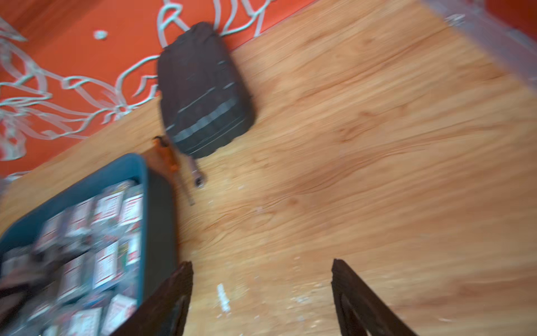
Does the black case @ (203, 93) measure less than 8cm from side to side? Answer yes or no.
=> No
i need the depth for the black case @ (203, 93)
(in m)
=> Estimated at 0.276m.
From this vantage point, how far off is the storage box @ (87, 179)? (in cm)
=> About 30.1cm from the camera.
